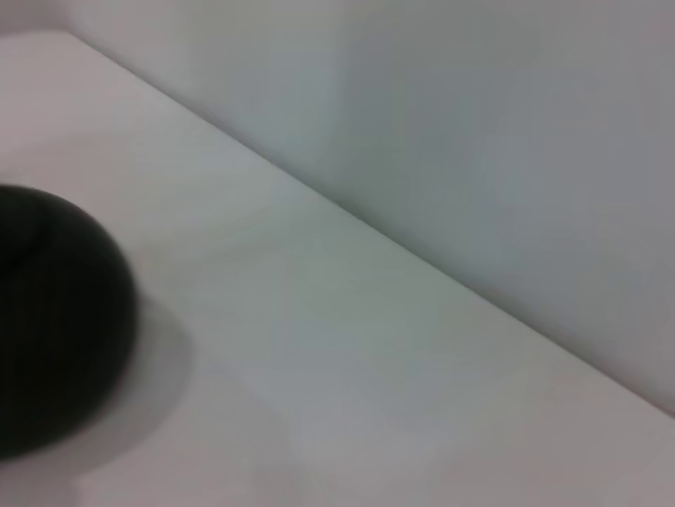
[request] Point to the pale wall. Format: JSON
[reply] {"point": [475, 127]}
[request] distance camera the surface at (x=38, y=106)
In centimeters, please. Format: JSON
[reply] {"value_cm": 54.1}
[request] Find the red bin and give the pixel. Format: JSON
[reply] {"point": null}
